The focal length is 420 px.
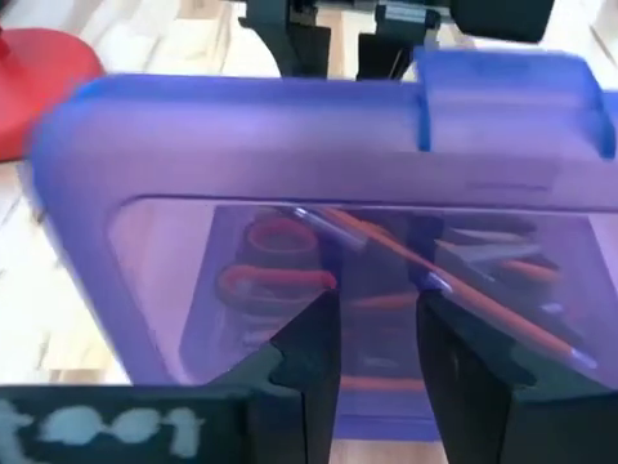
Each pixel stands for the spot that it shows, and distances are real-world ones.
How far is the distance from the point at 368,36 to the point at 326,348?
16.2 cm

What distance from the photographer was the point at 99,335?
0.802ft

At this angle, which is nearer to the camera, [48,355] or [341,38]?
[48,355]

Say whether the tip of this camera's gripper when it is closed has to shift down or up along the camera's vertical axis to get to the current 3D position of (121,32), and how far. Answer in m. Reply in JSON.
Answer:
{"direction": "up", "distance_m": 0.222}

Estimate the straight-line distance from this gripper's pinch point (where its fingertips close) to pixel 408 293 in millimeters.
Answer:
19

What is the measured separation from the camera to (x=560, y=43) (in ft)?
1.320

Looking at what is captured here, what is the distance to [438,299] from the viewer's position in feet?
0.314

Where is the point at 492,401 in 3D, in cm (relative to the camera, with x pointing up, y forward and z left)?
(-2.6, 6.2, -2.8)

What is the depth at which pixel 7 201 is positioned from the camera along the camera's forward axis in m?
0.309

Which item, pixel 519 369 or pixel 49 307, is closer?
pixel 519 369

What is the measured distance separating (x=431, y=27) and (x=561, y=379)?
184mm

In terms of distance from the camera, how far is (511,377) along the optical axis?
0.197 ft

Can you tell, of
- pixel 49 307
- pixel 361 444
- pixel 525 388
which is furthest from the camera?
pixel 49 307

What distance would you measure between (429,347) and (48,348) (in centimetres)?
23.2

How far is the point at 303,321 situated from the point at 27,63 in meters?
0.391

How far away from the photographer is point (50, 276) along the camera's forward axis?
27.0 centimetres

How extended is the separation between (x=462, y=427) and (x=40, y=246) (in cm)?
29.3

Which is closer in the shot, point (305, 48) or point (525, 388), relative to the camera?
point (525, 388)

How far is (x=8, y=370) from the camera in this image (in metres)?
0.236

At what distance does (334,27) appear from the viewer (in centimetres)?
43.2

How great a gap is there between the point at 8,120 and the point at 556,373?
0.383m

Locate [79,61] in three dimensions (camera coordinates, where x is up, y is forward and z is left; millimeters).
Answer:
(142, 364, 191)

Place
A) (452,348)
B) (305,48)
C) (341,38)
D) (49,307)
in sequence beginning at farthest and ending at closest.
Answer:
(341,38) → (49,307) → (305,48) → (452,348)

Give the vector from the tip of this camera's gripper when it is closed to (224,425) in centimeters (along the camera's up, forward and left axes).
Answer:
(0.4, -7.2, 2.7)

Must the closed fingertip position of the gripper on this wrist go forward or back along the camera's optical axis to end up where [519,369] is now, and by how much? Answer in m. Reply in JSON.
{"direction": "back", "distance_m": 0.046}

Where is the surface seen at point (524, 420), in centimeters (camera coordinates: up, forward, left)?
(-2.5, 5.3, -2.9)

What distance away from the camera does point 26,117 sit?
326mm
